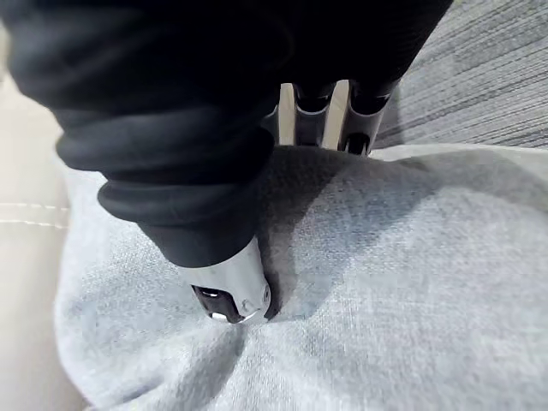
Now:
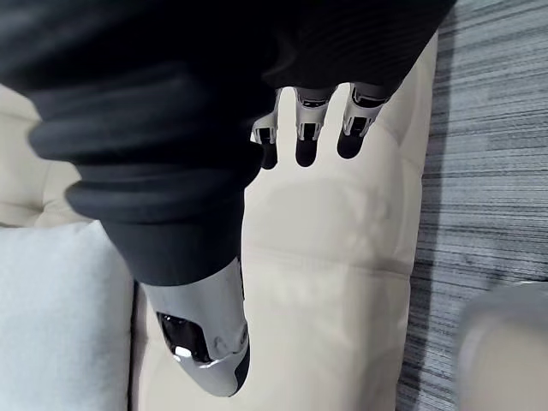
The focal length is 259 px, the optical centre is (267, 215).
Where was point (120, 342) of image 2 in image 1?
out of view
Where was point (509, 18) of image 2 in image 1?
out of view
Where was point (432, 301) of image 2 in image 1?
hidden
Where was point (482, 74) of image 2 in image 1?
out of view
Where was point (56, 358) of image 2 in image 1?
out of view
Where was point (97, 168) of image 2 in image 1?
on the gripper
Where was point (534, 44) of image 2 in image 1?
out of view
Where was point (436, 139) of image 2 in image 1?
hidden
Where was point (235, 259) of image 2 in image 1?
on the gripper
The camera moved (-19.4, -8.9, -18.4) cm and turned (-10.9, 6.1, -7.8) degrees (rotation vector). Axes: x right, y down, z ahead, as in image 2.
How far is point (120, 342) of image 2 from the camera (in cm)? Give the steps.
Same point in image 1: out of view, so can't triangulate
Depth by eye ≈ 42.9 cm
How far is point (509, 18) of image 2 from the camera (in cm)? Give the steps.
Same point in image 1: out of view, so can't triangulate
Depth by eye ≈ 53.5 cm
